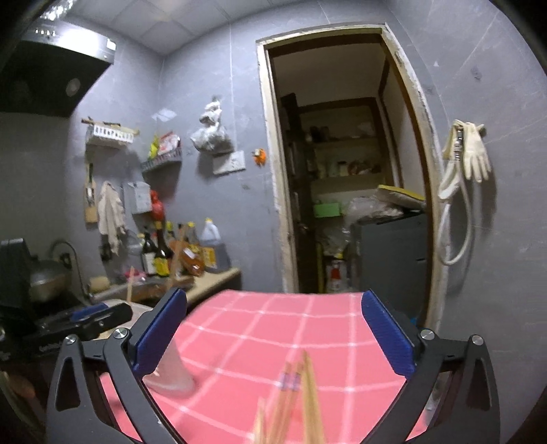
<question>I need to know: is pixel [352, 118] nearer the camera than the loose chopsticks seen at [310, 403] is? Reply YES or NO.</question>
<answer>NO</answer>
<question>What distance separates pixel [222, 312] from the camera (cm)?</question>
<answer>That's 50.0 cm.</answer>
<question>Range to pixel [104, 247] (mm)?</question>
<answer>Somewhere near 761 mm.</answer>
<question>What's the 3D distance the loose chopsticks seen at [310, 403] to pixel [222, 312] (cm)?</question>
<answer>~34.5 cm</answer>
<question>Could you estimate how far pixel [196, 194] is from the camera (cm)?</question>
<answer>Estimated at 103.9 cm.</answer>
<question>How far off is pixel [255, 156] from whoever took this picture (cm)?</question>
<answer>Looks like 89.8 cm.</answer>
